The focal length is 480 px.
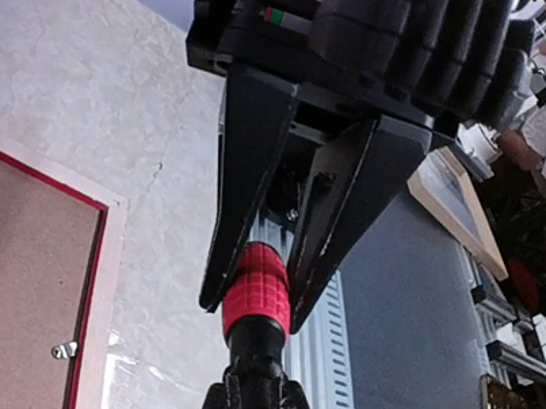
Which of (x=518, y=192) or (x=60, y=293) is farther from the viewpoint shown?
(x=518, y=192)

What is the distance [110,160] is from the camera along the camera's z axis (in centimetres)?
37.7

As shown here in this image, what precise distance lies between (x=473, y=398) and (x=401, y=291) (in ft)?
0.67

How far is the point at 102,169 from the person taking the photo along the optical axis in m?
0.37

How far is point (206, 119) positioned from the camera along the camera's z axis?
51.0 centimetres

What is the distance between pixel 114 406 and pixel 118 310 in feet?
0.22

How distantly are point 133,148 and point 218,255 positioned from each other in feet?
0.93

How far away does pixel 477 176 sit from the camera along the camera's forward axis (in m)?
1.36

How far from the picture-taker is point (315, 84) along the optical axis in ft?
0.44

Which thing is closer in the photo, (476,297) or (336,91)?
(336,91)

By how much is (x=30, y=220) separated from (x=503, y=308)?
0.82 metres

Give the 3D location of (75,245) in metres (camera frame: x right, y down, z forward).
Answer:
(-0.132, 0.029, 0.302)

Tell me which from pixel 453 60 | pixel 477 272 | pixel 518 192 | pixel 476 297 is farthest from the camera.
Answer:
pixel 518 192

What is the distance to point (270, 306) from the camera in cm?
13.7

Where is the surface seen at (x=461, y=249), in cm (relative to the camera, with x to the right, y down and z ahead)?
(36.9, 9.3, 89.2)

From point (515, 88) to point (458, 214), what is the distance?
96.4 cm

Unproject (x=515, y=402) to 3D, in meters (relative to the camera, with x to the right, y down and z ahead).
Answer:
(0.408, 0.339, 0.692)

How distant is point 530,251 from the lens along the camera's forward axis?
3148mm

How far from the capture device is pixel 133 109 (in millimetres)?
430

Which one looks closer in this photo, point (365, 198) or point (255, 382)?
point (255, 382)

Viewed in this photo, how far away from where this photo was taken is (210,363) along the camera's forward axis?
0.34 meters

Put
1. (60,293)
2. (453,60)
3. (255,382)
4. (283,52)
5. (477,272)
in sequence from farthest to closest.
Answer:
1. (477,272)
2. (60,293)
3. (283,52)
4. (255,382)
5. (453,60)

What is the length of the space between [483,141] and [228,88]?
4.441 ft
